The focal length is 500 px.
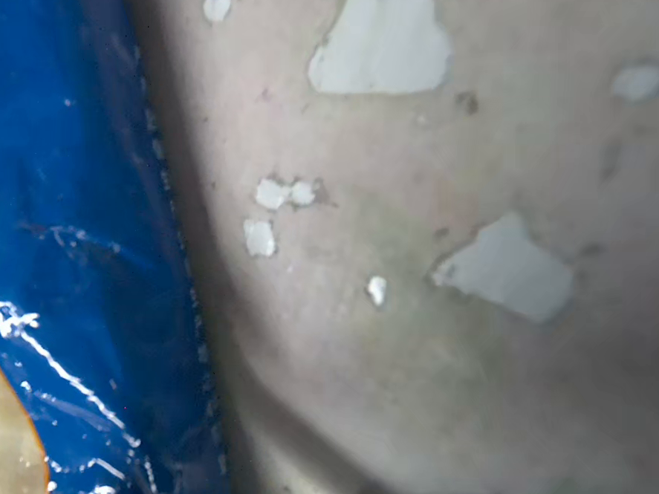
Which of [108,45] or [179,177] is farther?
[179,177]

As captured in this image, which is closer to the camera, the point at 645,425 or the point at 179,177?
the point at 645,425

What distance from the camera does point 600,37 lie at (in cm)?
6.8

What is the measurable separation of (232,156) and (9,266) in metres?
0.045

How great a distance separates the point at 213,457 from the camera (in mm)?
98

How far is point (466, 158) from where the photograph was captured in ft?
0.254

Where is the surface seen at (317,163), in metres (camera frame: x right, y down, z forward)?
(-0.003, -0.013, 0.087)

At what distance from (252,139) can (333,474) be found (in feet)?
0.202

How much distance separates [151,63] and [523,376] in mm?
84

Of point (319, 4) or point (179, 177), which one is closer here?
point (319, 4)

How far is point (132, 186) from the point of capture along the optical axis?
0.083 m

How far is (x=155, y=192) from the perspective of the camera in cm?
8.8

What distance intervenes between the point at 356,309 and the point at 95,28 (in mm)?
63

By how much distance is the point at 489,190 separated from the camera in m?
0.077

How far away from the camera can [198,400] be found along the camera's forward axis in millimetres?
95

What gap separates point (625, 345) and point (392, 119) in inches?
1.59

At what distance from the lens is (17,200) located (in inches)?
3.06

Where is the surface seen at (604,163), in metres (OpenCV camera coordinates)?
(0.031, -0.009, 0.071)

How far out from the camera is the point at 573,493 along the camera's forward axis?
8.1 centimetres

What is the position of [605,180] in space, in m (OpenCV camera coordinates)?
(0.032, -0.008, 0.071)
